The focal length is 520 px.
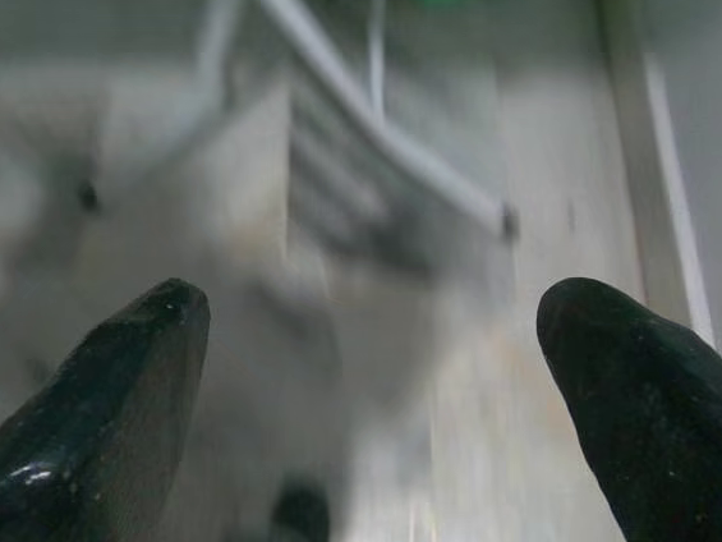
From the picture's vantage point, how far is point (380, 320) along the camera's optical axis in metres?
0.671

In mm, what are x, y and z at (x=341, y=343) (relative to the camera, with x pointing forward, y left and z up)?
(662, 25, -92)

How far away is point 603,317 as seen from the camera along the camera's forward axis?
82 millimetres

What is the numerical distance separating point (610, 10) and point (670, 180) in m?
0.355

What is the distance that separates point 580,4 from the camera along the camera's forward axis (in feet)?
2.868

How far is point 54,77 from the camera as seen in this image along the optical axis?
841mm

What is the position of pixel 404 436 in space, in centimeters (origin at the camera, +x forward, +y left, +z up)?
(62.5, -5.1, -19.8)

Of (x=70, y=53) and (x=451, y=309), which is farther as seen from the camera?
(x=70, y=53)

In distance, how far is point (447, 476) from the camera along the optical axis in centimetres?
61.1

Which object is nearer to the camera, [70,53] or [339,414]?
[339,414]

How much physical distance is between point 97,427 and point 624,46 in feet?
3.049

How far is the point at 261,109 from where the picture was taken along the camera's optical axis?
2.596 feet

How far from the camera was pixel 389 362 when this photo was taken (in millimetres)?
654

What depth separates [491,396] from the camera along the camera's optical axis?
0.638 metres

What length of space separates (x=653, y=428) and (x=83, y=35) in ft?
3.368

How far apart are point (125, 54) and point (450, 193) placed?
596 mm

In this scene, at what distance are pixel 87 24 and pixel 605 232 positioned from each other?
34.87 inches

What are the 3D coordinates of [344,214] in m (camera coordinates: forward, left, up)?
(0.722, 0.024, 0.079)

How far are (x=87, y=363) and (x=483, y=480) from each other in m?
0.617

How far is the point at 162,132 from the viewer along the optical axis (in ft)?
2.634

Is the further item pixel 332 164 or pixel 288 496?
pixel 332 164
